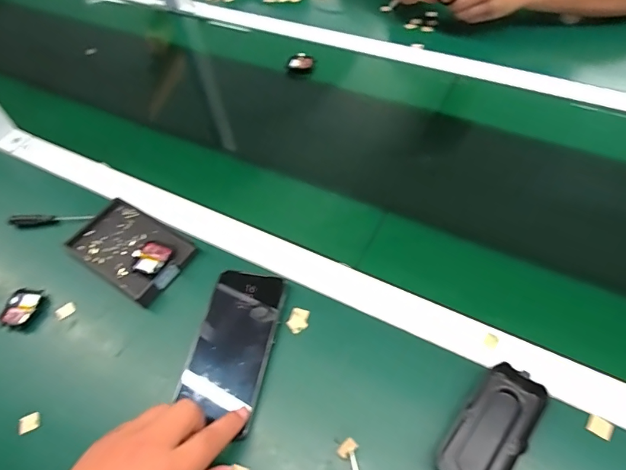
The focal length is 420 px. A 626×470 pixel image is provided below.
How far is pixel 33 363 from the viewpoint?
0.439 meters

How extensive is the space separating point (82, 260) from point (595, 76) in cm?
83.8

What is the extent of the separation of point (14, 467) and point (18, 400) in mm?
61

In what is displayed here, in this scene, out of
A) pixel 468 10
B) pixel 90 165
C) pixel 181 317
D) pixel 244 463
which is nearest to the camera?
pixel 244 463

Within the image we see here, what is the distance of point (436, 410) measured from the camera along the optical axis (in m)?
0.380

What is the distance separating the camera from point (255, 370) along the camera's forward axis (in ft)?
1.337

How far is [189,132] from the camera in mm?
1201

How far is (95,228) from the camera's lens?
0.517 metres

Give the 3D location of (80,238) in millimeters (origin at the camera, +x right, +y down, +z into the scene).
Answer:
(-281, 4, 508)

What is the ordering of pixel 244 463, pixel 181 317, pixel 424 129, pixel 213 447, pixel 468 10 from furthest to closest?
pixel 424 129 > pixel 468 10 > pixel 181 317 > pixel 244 463 > pixel 213 447

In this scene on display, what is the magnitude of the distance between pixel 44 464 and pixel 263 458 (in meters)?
0.206

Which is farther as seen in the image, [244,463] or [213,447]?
[244,463]

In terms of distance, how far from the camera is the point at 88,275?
0.490 m

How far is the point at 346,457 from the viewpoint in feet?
1.155

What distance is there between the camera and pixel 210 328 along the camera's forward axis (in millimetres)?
431

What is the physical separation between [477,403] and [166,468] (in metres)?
0.264

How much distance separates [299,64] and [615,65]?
53.9cm

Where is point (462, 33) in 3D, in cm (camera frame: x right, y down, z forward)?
(27.2, -36.7, 76.8)

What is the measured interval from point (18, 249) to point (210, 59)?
0.542 meters

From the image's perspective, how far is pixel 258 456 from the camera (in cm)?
37.5

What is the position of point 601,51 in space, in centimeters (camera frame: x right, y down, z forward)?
(50.7, -32.1, 73.9)

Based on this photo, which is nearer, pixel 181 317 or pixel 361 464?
pixel 361 464

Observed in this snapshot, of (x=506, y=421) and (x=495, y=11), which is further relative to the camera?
(x=495, y=11)
